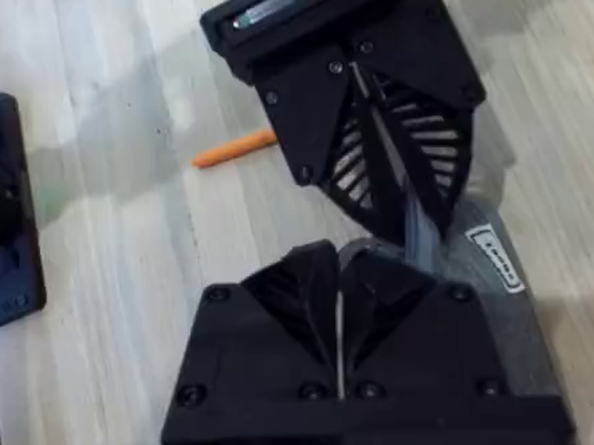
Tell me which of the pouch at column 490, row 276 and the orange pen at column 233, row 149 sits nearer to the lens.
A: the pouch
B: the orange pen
A
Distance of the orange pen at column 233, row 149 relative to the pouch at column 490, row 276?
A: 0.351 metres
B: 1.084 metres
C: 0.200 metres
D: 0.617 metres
C
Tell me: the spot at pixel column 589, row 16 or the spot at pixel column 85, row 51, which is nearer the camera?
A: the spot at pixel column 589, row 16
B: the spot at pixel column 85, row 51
A
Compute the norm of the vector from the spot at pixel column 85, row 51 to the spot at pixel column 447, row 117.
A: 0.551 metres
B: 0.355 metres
B
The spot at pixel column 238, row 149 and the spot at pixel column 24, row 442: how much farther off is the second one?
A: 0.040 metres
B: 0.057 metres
B
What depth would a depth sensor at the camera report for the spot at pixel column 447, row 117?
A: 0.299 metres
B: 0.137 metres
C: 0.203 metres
C
